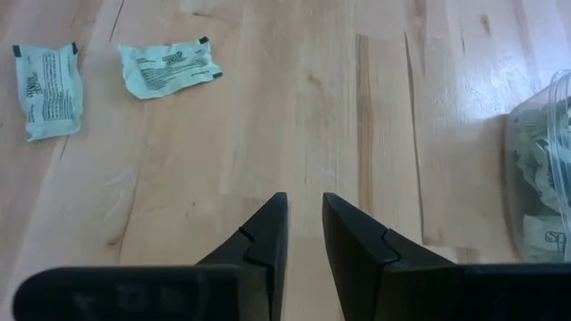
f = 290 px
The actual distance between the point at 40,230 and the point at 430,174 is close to 9.1 inches.
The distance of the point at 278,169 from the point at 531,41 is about 10.8 inches.
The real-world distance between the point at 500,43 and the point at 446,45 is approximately 2.4 inches.
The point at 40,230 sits 5.6 inches from the camera.
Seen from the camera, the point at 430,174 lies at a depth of 7.9 inches.
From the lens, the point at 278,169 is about 7.0 inches away.
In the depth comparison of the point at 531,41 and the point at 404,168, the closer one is the point at 404,168.
